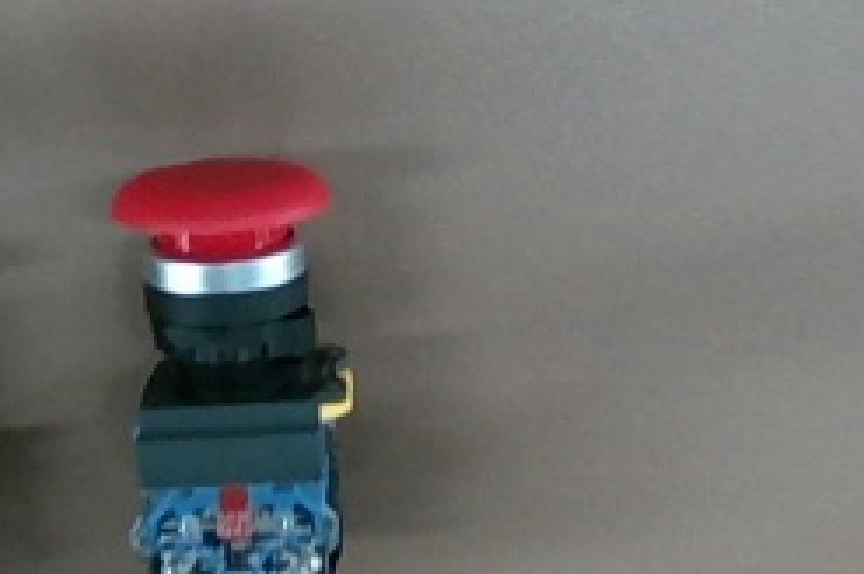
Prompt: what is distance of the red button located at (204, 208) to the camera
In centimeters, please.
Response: 23.6 centimeters

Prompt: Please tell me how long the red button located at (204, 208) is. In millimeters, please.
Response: 37 millimeters

